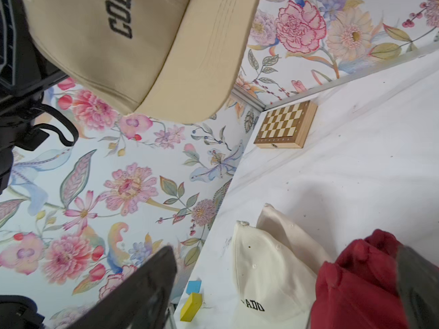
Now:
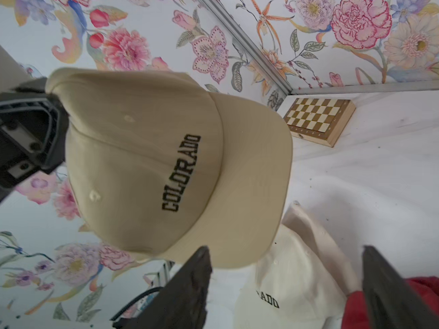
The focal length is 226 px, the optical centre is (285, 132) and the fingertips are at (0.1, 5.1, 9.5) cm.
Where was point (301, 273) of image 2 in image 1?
[276, 269]
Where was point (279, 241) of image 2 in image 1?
[253, 244]
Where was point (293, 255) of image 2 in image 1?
[267, 254]
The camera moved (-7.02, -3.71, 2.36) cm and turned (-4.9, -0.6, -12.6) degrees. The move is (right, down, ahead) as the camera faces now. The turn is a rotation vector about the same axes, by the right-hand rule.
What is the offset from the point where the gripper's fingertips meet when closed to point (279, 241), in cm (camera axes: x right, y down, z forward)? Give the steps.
Same point in image 1: (253, 244)
Lens distortion: small
Corrected for the turn = (253, 244) rotated by (4.9, 0.6, 12.6) degrees = (236, 212)
Parallax in x = 236 - 279 = -43 px
Pixels from centre = 236 - 285 = -49 px
Depth = (focal length · move right - pixels from centre · move ahead) / parallax = (226 · (-7.02) - (-49) · 2.36) / (-43) = (-1586.52 - (-115.64)) / (-43) = -1470.88 / (-43) = 34.2 cm
Right of the camera ≈ -0.9 cm
Down from the camera ≈ 15.5 cm
Offset = (right, down, depth) - fingertips = (-0.9, 15.5, 34.2) - (0.1, 5.1, 9.5) = (-1.0, 10.4, 24.7) cm
Would closing now pinch that exact spot? no
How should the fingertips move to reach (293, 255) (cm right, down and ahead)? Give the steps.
Same point in image 1: (267, 254)
Lens distortion: small
Corrected for the turn = (267, 254) rotated by (4.9, 0.6, 12.6) degrees = (247, 224)
Parallax in x = 247 - 293 = -46 px
Pixels from centre = 247 - 285 = -38 px
Depth = (focal length · move right - pixels from centre · move ahead) / parallax = (226 · (-7.02) - (-38) · 2.36) / (-46) = (-1586.52 - (-89.68)) / (-46) = -1496.84 / (-46) = 32.5 cm
Right of the camera ≈ 1.2 cm
Down from the camera ≈ 16.5 cm
Offset = (right, down, depth) - fingertips = (1.2, 16.5, 32.5) - (0.1, 5.1, 9.5) = (1.1, 11.4, 23.0) cm
Would closing now pinch that exact spot? no
